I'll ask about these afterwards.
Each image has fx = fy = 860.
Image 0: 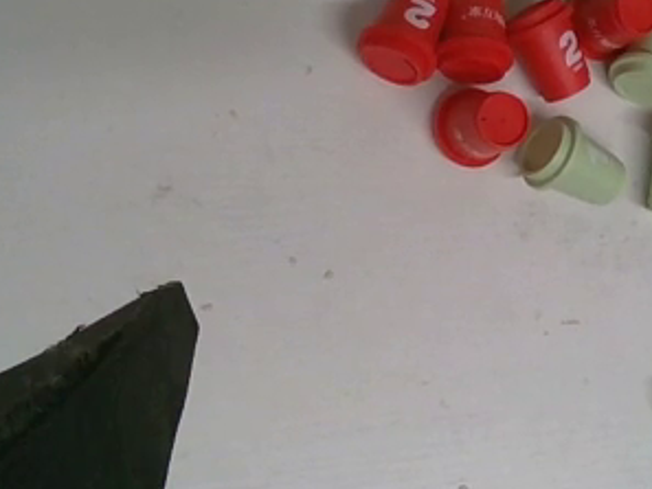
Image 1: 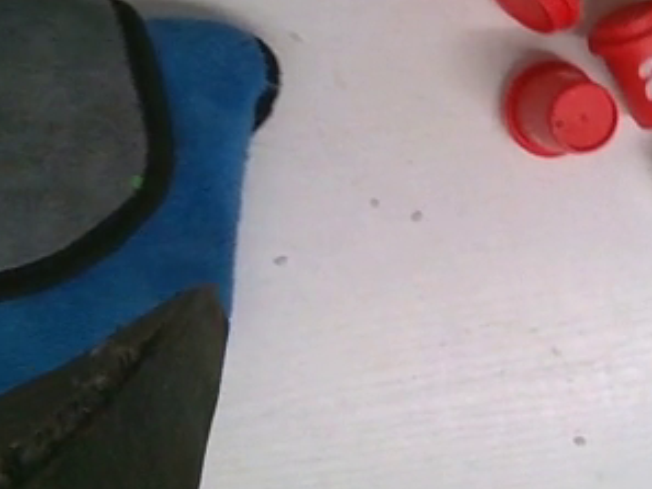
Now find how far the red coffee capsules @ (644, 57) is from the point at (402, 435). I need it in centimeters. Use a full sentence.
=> The direct distance between the point at (402, 435) and the red coffee capsules @ (644, 57) works out to 17 cm.
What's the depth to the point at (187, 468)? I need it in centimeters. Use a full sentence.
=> Looking through the camera, the point at (187, 468) is about 14 cm away.
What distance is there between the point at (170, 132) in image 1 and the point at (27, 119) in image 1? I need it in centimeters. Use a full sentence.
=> The real-world distance between the point at (170, 132) in image 1 and the point at (27, 119) in image 1 is approximately 4 cm.
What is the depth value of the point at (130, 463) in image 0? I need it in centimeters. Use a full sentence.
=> The depth of the point at (130, 463) in image 0 is 12 cm.
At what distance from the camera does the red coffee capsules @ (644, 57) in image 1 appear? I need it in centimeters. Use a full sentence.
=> The red coffee capsules @ (644, 57) in image 1 appears at a camera distance of 29 cm.
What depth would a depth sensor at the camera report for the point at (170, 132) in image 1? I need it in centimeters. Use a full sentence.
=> The point at (170, 132) in image 1 has a depth from the camera of 28 cm.
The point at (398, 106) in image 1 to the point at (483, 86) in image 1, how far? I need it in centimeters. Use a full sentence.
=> The Euclidean distance from the point at (398, 106) in image 1 to the point at (483, 86) in image 1 measures 3 cm.
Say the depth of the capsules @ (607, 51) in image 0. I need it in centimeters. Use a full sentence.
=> Relative to the camera, the capsules @ (607, 51) in image 0 sits at a depth of 40 cm.
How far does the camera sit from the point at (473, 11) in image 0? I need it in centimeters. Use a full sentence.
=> The distance between the lens and the point at (473, 11) in image 0 is 38 cm.
